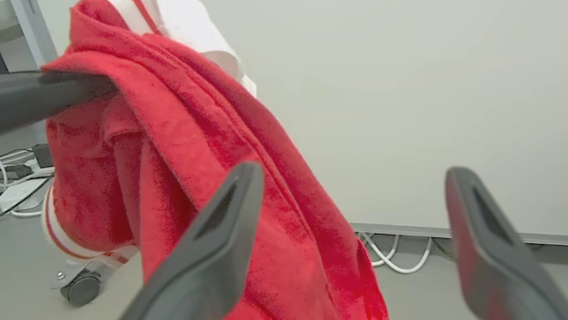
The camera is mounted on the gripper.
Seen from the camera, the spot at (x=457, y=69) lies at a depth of 23.9 inches.
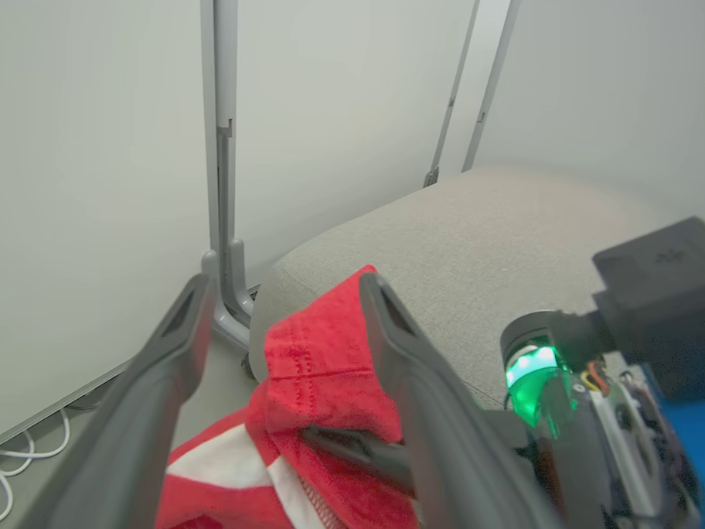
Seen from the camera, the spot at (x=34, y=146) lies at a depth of 16.4 inches.
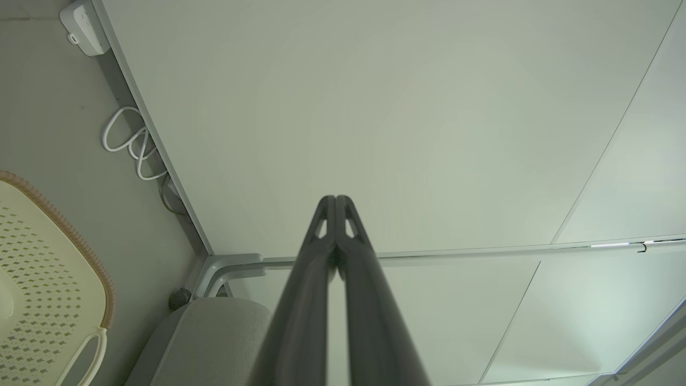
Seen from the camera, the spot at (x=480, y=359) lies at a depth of 51.8 inches.
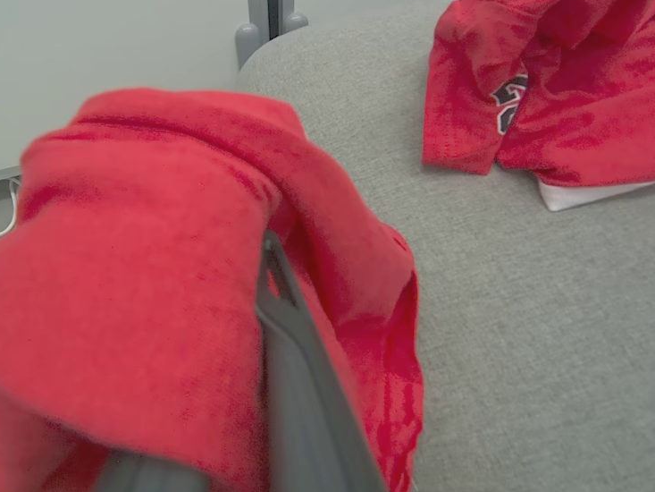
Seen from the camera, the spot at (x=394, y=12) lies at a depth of 16.3 inches.
